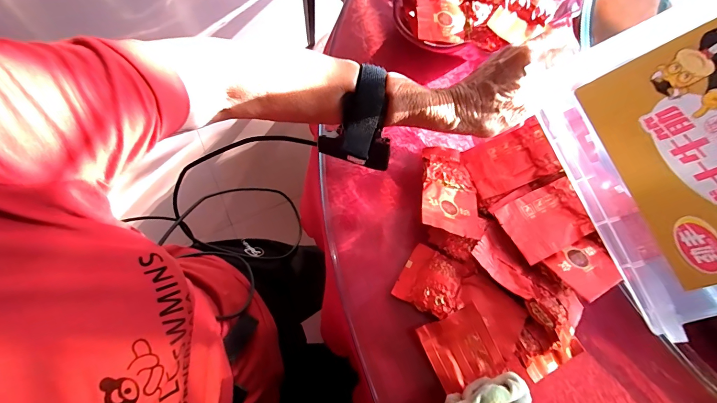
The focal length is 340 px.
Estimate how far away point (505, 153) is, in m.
0.34
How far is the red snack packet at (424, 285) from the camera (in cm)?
31.2
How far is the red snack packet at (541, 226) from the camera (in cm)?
30.1
